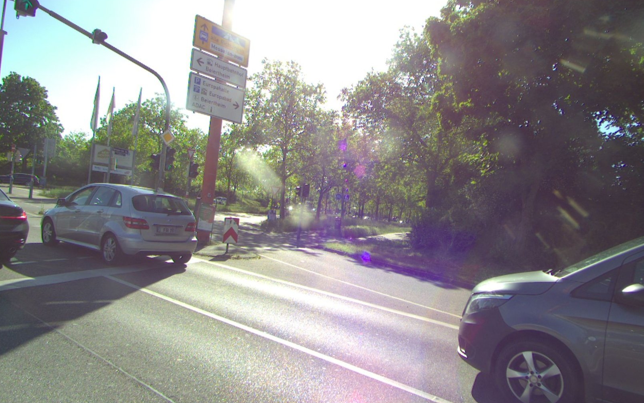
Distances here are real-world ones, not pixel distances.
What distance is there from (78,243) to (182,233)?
2420 millimetres

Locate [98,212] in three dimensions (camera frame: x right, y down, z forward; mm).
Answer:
(-4606, 228, 8467)

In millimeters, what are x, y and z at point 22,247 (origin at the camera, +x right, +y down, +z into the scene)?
(-4811, 718, 6655)

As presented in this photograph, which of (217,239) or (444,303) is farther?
(217,239)

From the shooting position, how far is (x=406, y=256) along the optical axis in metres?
16.2

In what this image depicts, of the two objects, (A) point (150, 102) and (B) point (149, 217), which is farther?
(A) point (150, 102)

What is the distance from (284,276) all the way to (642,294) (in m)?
7.46

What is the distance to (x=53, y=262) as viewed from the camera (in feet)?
25.4

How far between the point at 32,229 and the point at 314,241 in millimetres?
15693

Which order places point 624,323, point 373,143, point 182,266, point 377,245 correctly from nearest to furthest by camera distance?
point 624,323, point 182,266, point 377,245, point 373,143

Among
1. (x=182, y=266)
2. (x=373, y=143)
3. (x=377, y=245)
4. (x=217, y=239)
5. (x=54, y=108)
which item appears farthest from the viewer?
(x=54, y=108)

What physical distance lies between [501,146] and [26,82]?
67890 millimetres

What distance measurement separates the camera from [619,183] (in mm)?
14728

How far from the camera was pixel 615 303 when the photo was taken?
3.13 meters

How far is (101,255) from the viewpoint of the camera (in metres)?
9.31

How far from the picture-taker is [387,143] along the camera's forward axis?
33.4 m

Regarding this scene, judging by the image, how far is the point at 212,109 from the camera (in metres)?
13.4

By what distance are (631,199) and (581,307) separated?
514 inches

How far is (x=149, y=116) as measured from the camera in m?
40.0

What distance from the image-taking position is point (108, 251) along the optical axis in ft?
26.3

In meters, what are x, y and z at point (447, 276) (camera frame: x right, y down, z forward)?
(3.96, 2.29, 12.09)

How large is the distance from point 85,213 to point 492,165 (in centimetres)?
1243

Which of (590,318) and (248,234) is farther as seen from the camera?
(248,234)
